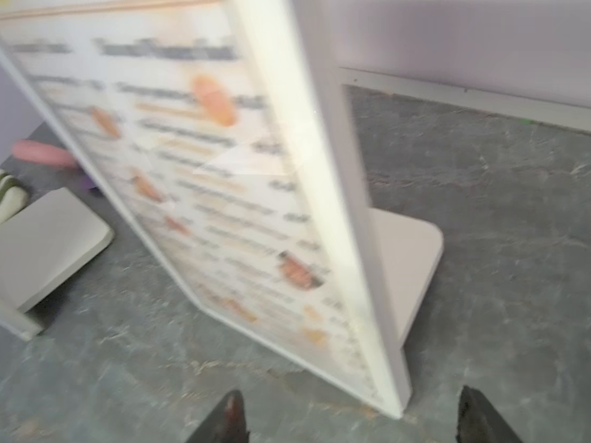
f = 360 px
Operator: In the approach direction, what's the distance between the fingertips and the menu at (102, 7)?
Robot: Approx. 4.6 cm.
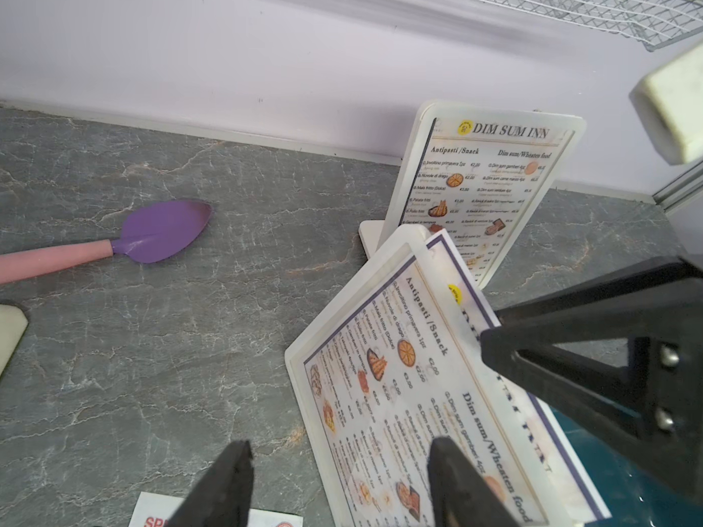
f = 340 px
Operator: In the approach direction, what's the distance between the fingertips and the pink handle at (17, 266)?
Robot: Approx. 22.7 cm.
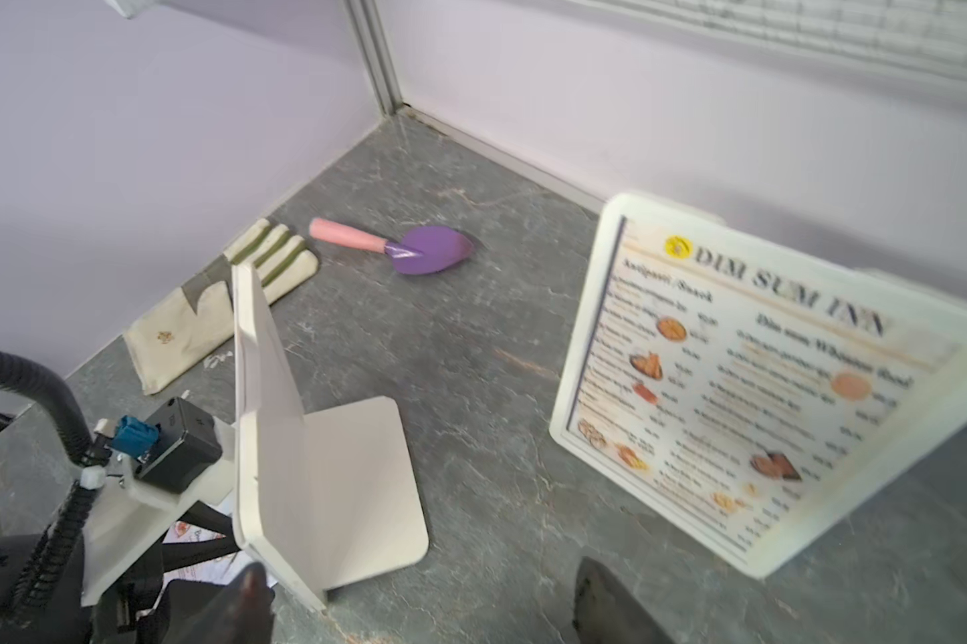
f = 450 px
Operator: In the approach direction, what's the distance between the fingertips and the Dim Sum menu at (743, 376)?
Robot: Approx. 14.7 cm.
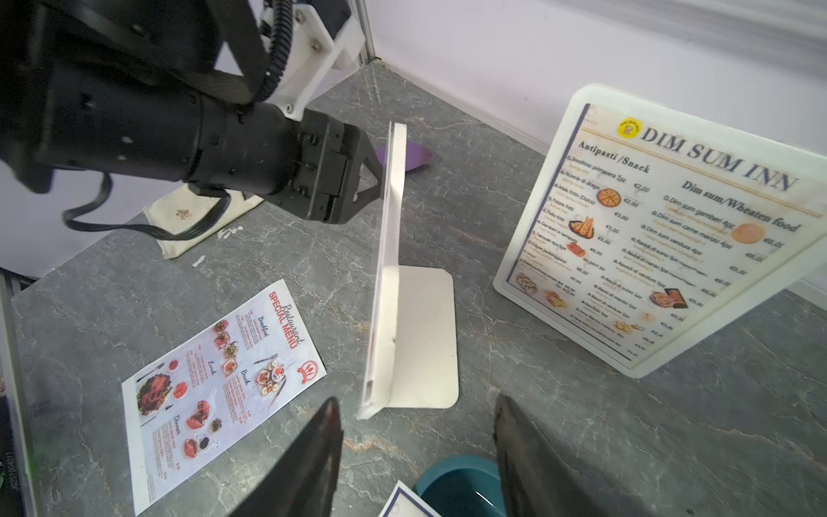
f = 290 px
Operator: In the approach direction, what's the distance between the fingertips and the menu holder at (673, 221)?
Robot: Approx. 13.1 cm.
